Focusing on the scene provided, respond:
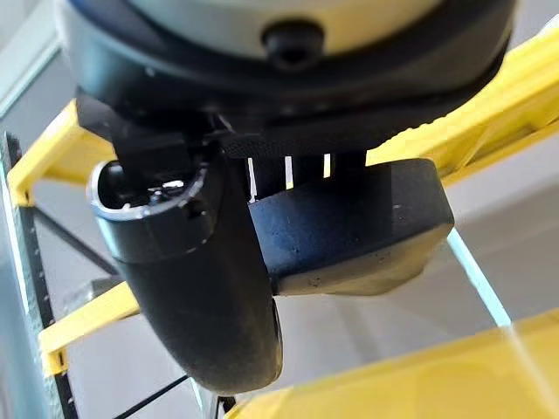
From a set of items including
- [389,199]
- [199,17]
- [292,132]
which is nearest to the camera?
[199,17]

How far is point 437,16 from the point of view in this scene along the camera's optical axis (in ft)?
0.134

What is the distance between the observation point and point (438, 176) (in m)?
0.102

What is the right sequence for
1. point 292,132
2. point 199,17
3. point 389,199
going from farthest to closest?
1. point 389,199
2. point 292,132
3. point 199,17

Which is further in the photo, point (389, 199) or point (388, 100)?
point (389, 199)

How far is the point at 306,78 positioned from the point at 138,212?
4.2 centimetres

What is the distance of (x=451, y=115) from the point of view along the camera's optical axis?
257mm

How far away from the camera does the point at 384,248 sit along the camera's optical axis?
86 mm

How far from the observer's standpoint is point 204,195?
0.056 metres

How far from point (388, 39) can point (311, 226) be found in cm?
5.9

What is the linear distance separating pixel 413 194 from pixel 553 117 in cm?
34.4

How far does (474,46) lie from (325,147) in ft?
0.118

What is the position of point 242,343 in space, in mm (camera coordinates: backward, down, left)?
(-77, 36, 10)

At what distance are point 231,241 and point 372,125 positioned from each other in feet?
0.141

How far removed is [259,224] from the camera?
0.102m

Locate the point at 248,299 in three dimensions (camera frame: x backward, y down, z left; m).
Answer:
(-0.072, 0.022, 0.008)

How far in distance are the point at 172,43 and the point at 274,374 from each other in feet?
0.330

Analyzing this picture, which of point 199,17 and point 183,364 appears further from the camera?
point 183,364

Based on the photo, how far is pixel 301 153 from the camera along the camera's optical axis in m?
0.074

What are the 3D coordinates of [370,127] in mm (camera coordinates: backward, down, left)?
(-63, -22, -22)

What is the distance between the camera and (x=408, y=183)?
0.094m

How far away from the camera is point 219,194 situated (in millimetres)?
60
